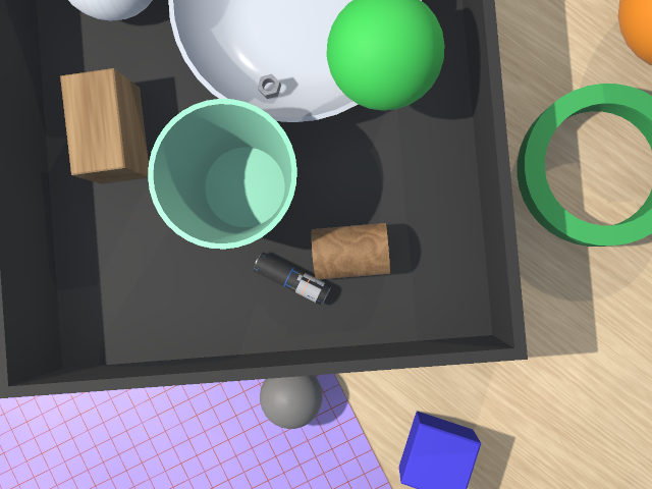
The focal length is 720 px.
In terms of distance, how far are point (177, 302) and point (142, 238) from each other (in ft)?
0.160

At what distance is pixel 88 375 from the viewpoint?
1.415 feet

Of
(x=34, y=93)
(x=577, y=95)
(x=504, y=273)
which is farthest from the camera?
(x=34, y=93)

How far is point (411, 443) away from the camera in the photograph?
0.444m

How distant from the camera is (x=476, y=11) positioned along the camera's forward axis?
0.423m

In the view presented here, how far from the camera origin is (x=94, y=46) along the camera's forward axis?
1.598 feet

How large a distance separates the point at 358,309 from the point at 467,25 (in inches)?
7.71

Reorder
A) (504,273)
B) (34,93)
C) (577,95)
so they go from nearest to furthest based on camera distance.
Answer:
(504,273) → (577,95) → (34,93)

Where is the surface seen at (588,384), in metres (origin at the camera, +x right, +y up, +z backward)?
(0.170, -0.091, -0.464)

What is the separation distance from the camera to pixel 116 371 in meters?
0.440

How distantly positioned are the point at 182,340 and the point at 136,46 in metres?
0.201

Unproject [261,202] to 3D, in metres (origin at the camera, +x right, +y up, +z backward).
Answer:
(-0.043, 0.028, -0.473)

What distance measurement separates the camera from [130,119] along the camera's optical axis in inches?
17.93

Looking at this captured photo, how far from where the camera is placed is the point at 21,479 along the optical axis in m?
0.485

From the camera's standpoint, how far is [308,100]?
1.506 feet

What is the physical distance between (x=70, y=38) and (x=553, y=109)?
32.3 cm

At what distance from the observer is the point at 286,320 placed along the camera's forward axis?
1.554 ft

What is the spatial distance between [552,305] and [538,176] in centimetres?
8.6

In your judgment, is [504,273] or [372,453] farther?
[372,453]

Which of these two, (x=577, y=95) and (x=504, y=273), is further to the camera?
(x=577, y=95)

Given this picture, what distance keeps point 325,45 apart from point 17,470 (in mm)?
353

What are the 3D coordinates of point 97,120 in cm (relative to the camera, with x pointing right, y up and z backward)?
(-13.8, 7.5, -43.4)

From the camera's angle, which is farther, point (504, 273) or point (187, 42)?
point (187, 42)
